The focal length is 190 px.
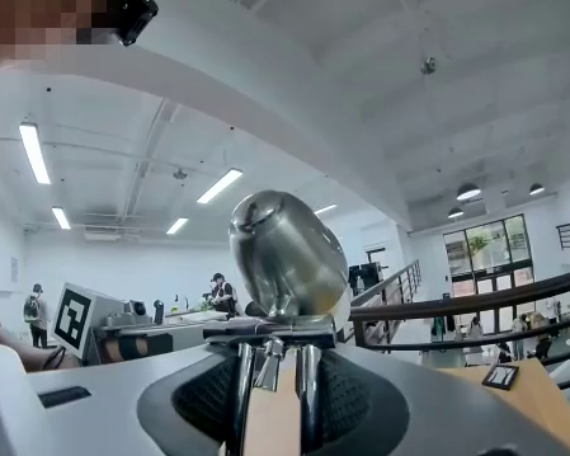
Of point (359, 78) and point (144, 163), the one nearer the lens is point (359, 78).
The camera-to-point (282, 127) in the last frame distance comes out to 1.17 meters.
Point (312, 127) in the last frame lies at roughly 1.40 meters from the camera.
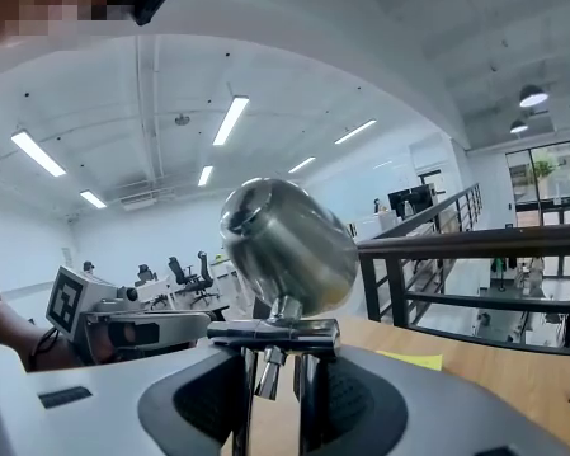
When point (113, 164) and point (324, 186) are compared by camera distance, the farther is point (324, 186).
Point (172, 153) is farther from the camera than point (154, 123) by 1.46 meters.
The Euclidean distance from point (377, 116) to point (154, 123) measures 5.19 meters.
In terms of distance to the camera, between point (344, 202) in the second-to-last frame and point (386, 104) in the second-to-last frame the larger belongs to point (344, 202) in the second-to-last frame.
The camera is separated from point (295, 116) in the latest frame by 4.43 meters.
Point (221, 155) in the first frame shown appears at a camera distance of 3.61 meters.
